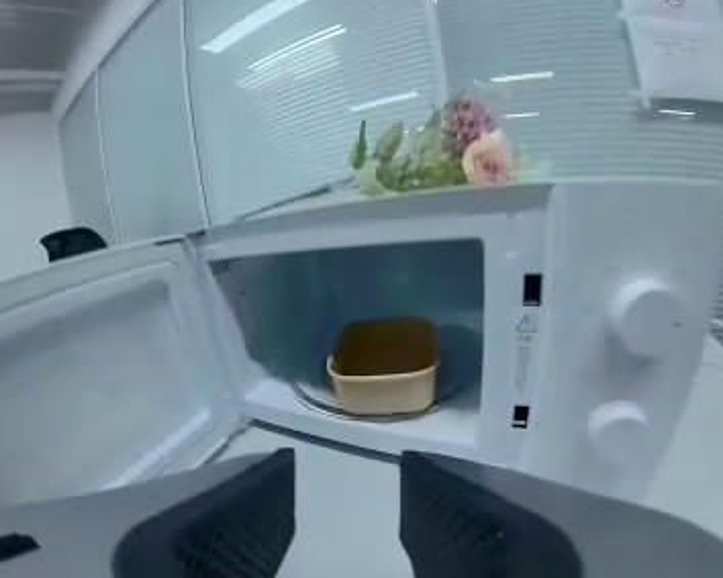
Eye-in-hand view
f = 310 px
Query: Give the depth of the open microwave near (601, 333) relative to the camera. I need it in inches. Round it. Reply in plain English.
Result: The depth of the open microwave near (601, 333) is 6 inches.
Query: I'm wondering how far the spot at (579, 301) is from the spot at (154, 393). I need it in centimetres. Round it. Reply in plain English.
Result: Going straight from the spot at (154, 393) to the spot at (579, 301) covers 38 centimetres.
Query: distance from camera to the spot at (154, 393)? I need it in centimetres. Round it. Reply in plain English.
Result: The distance from the camera to the spot at (154, 393) is 28 centimetres.
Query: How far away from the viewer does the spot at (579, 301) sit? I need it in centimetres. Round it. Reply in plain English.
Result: The distance between the lens and the spot at (579, 301) is 17 centimetres.
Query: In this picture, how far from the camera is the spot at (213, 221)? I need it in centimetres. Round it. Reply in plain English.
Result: From the lens, the spot at (213, 221) is about 144 centimetres away.
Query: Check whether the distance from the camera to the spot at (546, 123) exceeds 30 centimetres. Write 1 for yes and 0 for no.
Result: 1
